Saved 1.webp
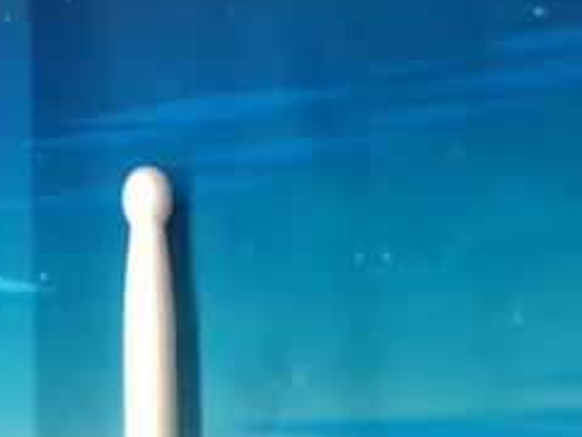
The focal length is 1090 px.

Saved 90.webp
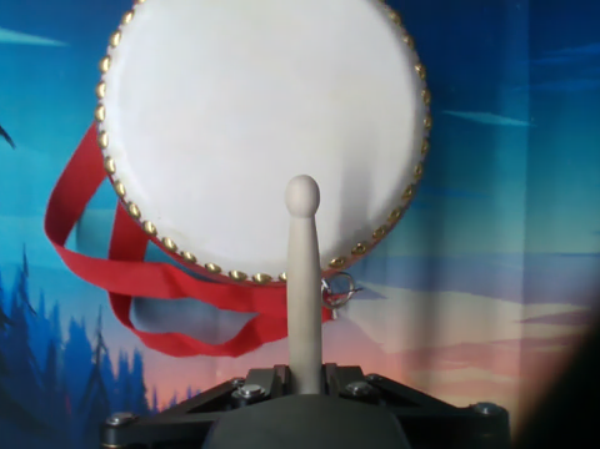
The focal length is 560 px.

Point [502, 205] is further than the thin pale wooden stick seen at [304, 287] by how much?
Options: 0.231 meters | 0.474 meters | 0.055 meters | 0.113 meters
0.231 meters
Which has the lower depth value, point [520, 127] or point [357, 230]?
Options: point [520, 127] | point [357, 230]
point [357, 230]
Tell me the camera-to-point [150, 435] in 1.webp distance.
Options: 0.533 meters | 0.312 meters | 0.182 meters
0.312 meters
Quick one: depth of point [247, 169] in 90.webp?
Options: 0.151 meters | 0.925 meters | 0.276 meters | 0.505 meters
0.276 meters
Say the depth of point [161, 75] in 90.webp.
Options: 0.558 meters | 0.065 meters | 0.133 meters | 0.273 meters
0.273 meters
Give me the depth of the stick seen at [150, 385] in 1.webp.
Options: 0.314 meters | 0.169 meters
0.314 meters
